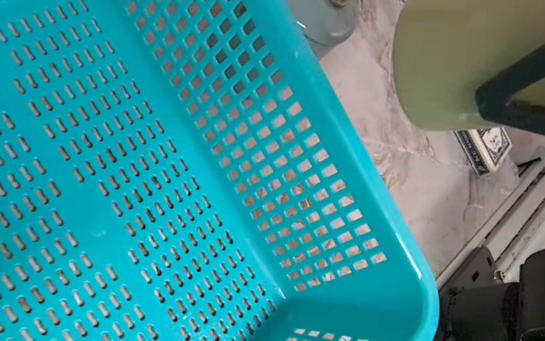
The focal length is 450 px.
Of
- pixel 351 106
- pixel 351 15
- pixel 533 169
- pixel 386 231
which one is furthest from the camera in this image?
pixel 533 169

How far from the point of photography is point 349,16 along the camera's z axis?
351mm

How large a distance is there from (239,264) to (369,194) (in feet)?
0.363

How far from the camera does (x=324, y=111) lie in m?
0.285

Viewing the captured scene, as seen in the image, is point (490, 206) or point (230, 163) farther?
point (490, 206)

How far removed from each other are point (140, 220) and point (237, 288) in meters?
0.087

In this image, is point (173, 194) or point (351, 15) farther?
point (351, 15)

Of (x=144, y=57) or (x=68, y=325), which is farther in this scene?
(x=144, y=57)

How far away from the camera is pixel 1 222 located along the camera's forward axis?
0.249 m

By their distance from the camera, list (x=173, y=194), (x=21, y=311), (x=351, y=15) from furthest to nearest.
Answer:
1. (x=351, y=15)
2. (x=173, y=194)
3. (x=21, y=311)

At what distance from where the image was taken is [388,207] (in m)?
0.289

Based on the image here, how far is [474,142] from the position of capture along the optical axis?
56.8cm

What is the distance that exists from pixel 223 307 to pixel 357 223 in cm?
10.9

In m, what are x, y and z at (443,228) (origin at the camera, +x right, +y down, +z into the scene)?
(0.183, 0.064, 0.514)

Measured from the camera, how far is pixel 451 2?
10.38 inches

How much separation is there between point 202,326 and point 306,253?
90 millimetres

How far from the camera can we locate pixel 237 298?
326 millimetres

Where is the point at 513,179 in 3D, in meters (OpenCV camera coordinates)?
(0.308, 0.020, 0.636)

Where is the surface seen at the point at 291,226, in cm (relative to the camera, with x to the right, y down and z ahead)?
(1.2, 4.0, 32.5)

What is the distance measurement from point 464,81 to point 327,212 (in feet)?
0.343

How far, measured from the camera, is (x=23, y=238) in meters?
0.251

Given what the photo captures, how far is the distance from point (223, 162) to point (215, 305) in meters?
0.098

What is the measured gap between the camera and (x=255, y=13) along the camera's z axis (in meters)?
0.284
